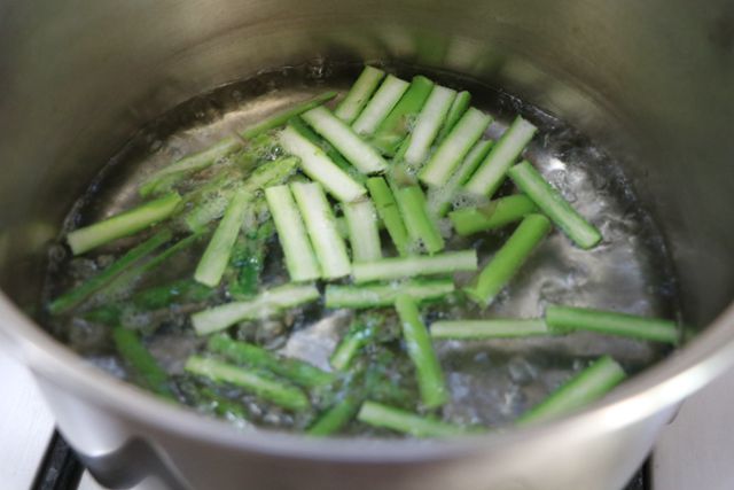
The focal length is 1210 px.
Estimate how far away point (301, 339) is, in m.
0.350
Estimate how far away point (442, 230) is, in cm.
37.3
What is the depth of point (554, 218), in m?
0.374
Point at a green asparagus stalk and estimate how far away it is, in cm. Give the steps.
Position in the image: (611, 324)
Edges: (546, 315), (678, 333)
Span in the image = √((678 - 546)² + (333 - 315)²) = 133 px
True span ≈ 3.8 cm
Depth = focal length × true span / span in the image = 1210 × 3.8 / 133 = 34.6 cm
